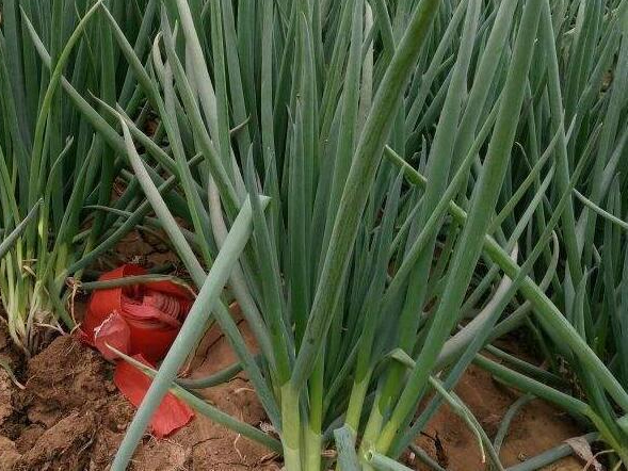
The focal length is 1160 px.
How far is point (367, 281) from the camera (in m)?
0.943
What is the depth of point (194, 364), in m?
1.117
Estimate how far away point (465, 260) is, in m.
0.836
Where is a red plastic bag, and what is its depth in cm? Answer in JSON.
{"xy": [139, 336], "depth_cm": 111.5}
